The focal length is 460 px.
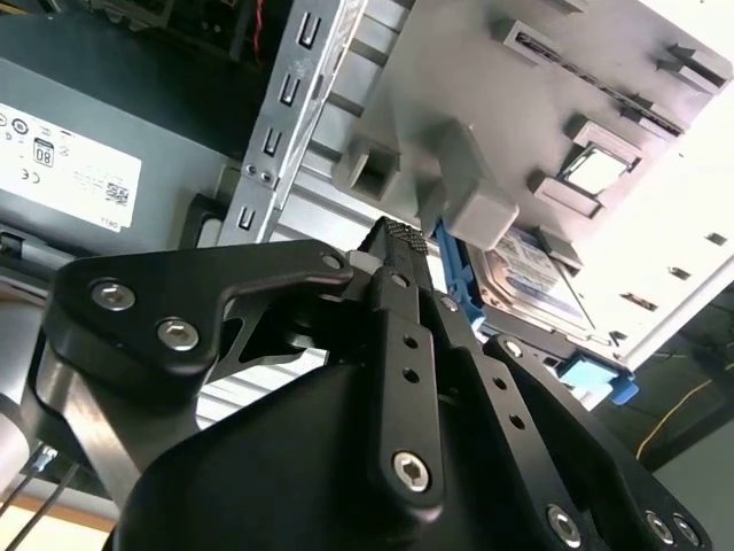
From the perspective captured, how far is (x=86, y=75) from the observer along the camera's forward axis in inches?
8.01

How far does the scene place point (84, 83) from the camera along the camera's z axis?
19.7cm

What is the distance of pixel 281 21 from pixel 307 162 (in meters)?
0.192

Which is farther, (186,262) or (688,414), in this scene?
(688,414)

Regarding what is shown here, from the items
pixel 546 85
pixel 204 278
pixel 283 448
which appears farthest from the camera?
pixel 546 85

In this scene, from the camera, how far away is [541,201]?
363 mm

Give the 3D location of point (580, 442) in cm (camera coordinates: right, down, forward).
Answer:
(4.5, 3.5, 9.5)

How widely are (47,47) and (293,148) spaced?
12.9cm

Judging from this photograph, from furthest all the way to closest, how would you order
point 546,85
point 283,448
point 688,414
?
point 688,414
point 546,85
point 283,448

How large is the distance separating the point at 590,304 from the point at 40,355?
17.33 inches

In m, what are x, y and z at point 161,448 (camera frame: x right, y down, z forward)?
(-0.029, 0.025, 0.065)

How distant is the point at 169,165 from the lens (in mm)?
203

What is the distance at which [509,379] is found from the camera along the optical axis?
3.79 inches

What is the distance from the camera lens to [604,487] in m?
0.086

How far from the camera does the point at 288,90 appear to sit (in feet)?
0.560

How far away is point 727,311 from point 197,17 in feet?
5.247

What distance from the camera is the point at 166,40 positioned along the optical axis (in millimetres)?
286

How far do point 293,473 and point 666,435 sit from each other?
80.39 inches

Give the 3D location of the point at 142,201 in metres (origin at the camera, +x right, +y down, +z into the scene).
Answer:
(-0.104, -0.034, 0.213)

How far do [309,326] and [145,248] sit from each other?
0.508 feet

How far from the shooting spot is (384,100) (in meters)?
0.330

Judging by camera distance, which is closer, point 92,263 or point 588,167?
point 92,263

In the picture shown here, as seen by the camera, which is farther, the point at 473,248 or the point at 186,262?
the point at 473,248
